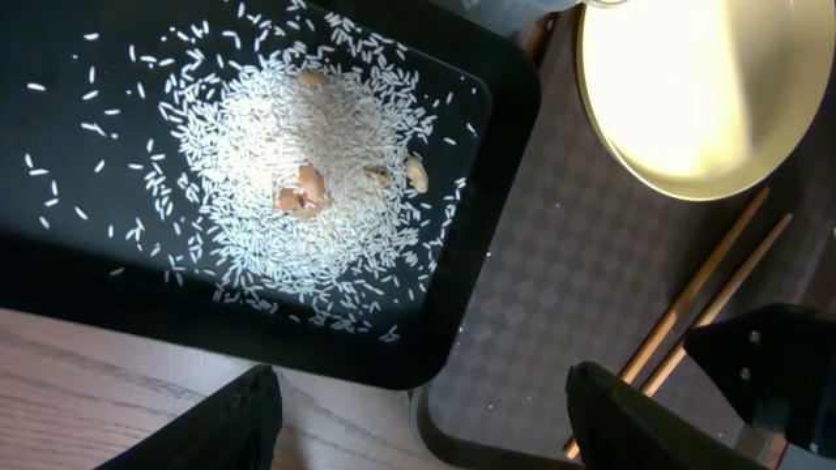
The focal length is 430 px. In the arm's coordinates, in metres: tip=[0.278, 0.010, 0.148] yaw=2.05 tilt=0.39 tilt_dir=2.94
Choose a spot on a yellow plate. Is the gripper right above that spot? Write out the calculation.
Yellow plate: at (703, 71)
Spot straight below the gripper: (351, 254)
Error right in the image ~ 0.230 m
Error up in the image ~ 0.115 m
Image right, in the arm's axes = (cos(yaw), sin(yaw)) = (cos(2.05), sin(2.05)) = (-0.461, 0.887)
Image up, in the arm's axes = (-sin(yaw), cos(yaw)) = (-0.887, -0.461)
Move = error right * image right + error up * image up = 0.230 * (-0.461, 0.887) + 0.115 * (-0.887, -0.461) = (-0.208, 0.151) m
New position = tip + move = (0.278, 0.010) + (-0.208, 0.151) = (0.070, 0.161) m
Length of the move = sqrt((-0.208)**2 + 0.151**2) = 0.257 m
Lined up (within 0.02 m)? 0.257 >= 0.02, so no
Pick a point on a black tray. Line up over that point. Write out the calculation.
Black tray: at (59, 261)
Spot straight below the gripper: (351, 254)
Error right in the image ~ -0.146 m
Error up in the image ~ 0.001 m
Image right, in the arm's axes = (cos(yaw), sin(yaw)) = (cos(2.05), sin(2.05)) = (-0.461, 0.887)
Image up, in the arm's axes = (-sin(yaw), cos(yaw)) = (-0.887, -0.461)
Move = error right * image right + error up * image up = -0.146 * (-0.461, 0.887) + 0.001 * (-0.887, -0.461) = (0.066, -0.130) m
New position = tip + move = (0.278, 0.010) + (0.066, -0.130) = (0.344, -0.120) m
Length of the move = sqrt(0.066**2 + (-0.130)**2) = 0.146 m
Lined up before moving (within 0.02 m)? 0.146 >= 0.02, so no
